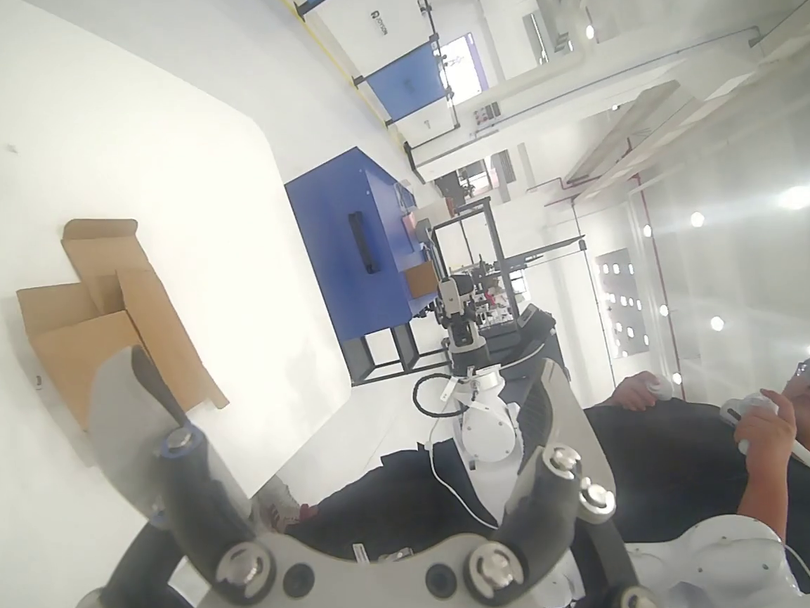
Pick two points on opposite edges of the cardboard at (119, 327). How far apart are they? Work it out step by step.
True span ≈ 12.7 cm
Opposite edges: (44, 366), (170, 302)
Span in pixels = √((170 − 44)² + (366 − 302)²) = 141 px
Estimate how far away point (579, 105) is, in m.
5.016
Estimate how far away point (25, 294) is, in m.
0.247
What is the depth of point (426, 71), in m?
4.337
